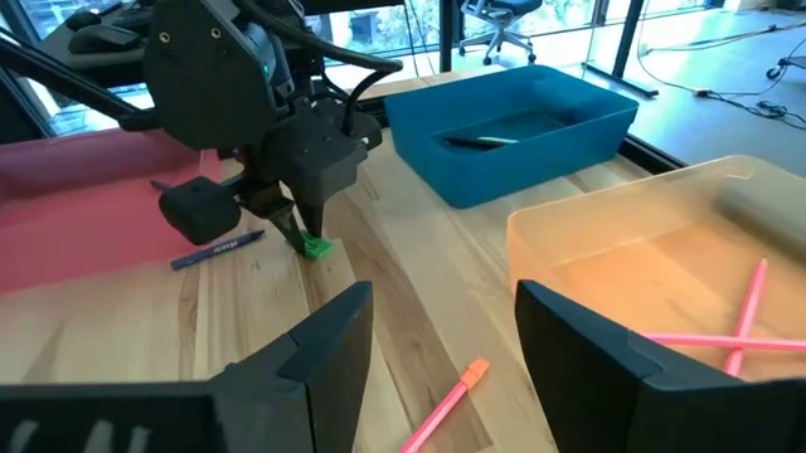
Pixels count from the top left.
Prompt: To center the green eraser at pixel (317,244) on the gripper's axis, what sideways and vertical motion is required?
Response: The gripper should go 100 millimetres left and 98 millimetres down.

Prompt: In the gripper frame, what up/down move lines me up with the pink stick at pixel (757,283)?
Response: The gripper's vertical error to the pink stick at pixel (757,283), expressed in its own frame, is 102 millimetres down.

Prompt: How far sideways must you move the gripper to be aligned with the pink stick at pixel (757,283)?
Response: Just about 270 millimetres right.

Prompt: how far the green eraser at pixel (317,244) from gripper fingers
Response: Looks like 302 millimetres.

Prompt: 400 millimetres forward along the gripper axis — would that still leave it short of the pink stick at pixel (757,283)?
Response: No

